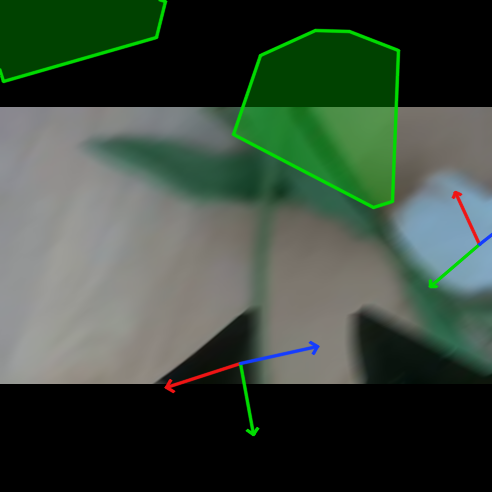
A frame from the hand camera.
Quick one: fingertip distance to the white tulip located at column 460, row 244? approx. 0.060 m
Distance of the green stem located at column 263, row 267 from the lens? approx. 0.149 m
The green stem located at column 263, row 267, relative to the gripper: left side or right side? left
